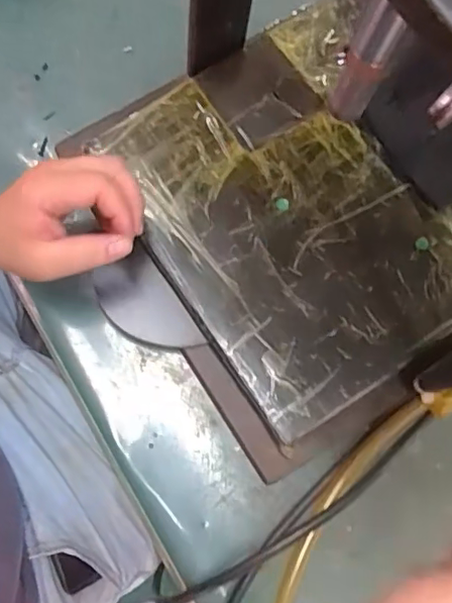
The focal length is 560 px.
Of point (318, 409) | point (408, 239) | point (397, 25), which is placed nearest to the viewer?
point (397, 25)

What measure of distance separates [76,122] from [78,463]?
0.320m

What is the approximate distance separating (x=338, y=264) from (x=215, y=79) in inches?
7.72

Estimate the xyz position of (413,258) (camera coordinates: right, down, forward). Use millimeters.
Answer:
(148, -34, 477)

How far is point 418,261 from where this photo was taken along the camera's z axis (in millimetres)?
477

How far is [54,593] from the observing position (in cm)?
46.5

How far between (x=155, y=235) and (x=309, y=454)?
21.7 cm

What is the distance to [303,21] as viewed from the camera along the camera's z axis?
1.704 feet

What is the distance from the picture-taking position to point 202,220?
0.467 m

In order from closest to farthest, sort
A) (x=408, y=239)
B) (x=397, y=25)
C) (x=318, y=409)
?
(x=397, y=25), (x=318, y=409), (x=408, y=239)

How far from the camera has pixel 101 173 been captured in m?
0.387

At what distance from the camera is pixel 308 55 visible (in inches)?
20.00

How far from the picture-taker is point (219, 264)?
45.9 cm

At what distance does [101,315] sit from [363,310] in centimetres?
21.3

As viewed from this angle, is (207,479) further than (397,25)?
Yes

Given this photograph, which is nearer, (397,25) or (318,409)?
(397,25)

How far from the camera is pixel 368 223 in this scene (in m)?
0.480

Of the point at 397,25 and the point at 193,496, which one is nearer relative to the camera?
the point at 397,25

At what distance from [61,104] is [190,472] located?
353mm

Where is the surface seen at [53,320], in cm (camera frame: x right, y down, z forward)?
(-14.9, 1.7, 46.8)

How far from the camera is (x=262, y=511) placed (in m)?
0.452

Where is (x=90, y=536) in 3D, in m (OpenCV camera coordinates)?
(-0.122, 0.211, 0.485)

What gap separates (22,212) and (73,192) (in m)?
0.040
